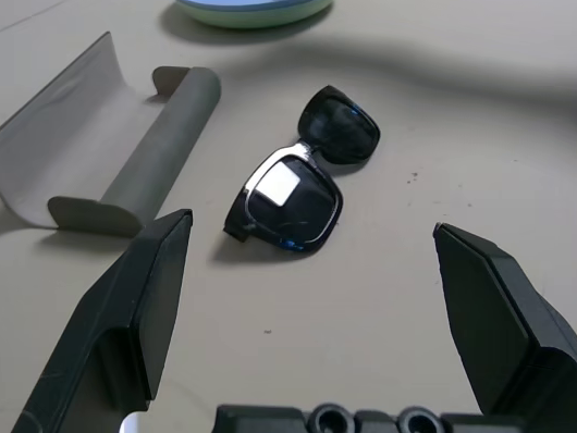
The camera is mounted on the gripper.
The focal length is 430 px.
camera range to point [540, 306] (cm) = 8.5
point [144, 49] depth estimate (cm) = 42.4
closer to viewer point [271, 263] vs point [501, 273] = point [501, 273]
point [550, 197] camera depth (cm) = 25.4
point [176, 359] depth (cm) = 19.6
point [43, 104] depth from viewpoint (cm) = 26.4
